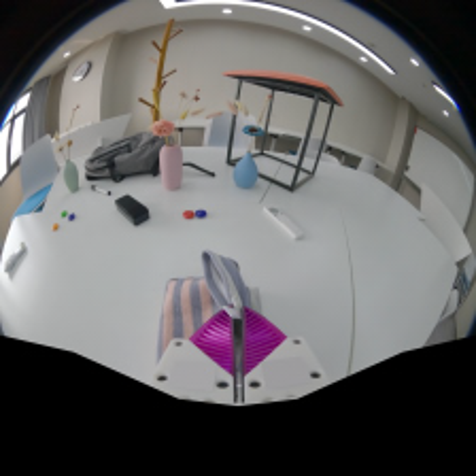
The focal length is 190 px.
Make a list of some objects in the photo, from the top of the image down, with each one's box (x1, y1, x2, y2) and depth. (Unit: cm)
gray backpack: [85, 132, 166, 183]; 59.1 cm
pink vase: [159, 144, 183, 191]; 50.9 cm
blue vase: [234, 153, 257, 189]; 60.7 cm
black case: [115, 196, 149, 225]; 43.5 cm
white remote control: [264, 206, 304, 240]; 51.2 cm

